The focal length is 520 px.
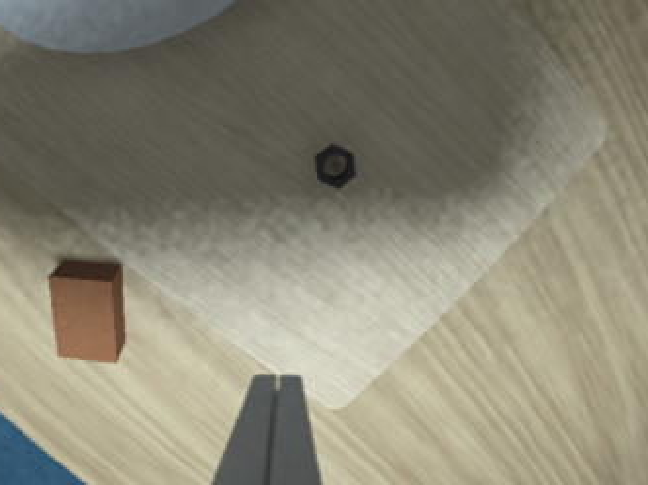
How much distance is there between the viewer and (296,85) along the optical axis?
0.830 ft

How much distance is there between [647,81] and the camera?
0.272m

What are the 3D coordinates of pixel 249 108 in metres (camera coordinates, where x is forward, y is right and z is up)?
(0.254, -0.038, 0.068)

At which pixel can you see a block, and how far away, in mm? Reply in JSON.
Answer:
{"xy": [89, 309], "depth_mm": 255}

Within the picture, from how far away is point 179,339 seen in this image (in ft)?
0.965

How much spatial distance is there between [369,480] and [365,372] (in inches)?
3.92

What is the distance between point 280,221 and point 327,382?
10.9 cm

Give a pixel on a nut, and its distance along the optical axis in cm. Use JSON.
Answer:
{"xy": [343, 175], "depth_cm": 26.5}

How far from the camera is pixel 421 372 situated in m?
0.321

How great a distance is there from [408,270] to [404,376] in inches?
2.92

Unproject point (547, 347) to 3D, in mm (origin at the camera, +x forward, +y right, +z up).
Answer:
(328, 154, -72)

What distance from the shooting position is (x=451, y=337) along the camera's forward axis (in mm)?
315

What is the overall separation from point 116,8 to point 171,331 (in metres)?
0.182

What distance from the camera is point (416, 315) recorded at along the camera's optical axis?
0.306 m

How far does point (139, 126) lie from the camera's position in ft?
0.821

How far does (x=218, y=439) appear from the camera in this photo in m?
0.322
